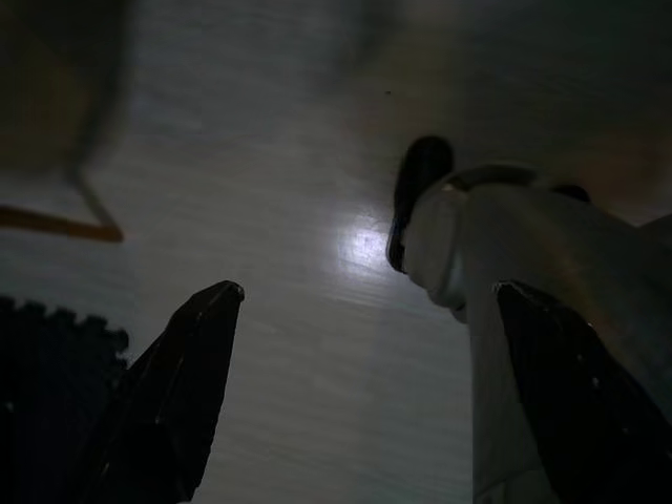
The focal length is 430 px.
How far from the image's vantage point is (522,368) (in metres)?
0.096

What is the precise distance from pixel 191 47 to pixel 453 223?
0.449 m

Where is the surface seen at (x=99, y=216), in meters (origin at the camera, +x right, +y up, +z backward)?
(-0.351, 0.050, -0.623)

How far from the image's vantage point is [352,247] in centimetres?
61.2

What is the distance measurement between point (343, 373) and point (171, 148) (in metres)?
0.416

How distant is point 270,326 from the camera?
0.653 m

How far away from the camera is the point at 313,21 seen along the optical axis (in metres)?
0.519

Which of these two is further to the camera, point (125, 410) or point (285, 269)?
point (285, 269)

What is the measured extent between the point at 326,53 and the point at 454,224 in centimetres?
36.0

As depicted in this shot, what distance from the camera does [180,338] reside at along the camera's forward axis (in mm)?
79

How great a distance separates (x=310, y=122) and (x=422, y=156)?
0.505 feet

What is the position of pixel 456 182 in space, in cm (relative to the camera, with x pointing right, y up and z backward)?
(12.0, 7.1, -44.0)

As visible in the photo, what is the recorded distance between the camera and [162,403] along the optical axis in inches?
2.71

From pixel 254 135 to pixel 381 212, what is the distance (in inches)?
7.89

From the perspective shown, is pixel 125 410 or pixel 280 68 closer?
pixel 125 410

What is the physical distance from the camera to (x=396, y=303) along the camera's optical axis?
0.627 m

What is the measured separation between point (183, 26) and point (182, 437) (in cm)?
58.3

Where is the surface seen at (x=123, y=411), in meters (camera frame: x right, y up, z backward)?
(-0.034, -0.025, -0.067)

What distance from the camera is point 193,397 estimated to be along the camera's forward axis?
79 millimetres

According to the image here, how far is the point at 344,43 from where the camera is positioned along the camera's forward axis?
525mm

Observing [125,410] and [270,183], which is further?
[270,183]
